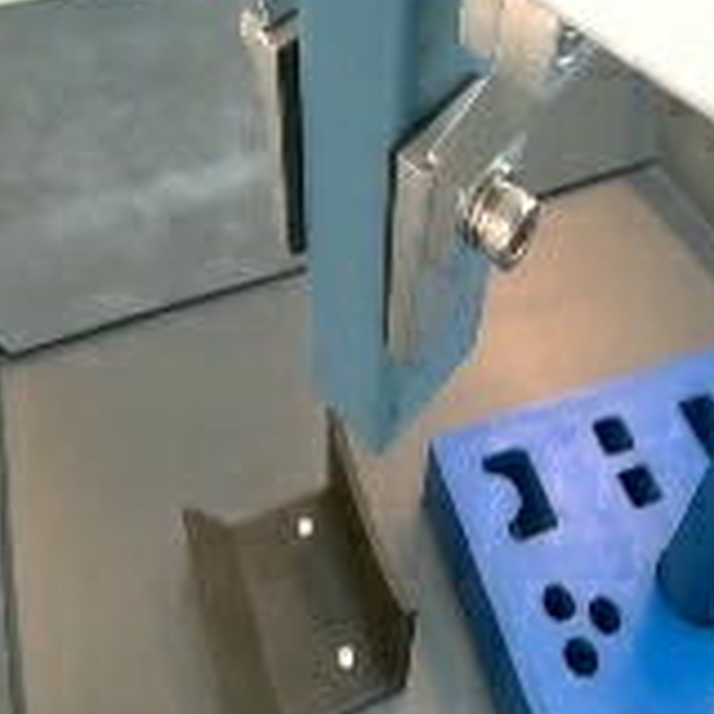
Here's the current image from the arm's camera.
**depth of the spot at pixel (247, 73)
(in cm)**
60.4

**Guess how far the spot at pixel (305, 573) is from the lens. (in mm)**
452

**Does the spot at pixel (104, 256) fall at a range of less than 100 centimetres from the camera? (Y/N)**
Y.

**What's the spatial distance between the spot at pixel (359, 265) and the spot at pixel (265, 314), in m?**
0.462

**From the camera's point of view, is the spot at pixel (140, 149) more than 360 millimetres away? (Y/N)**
Y.

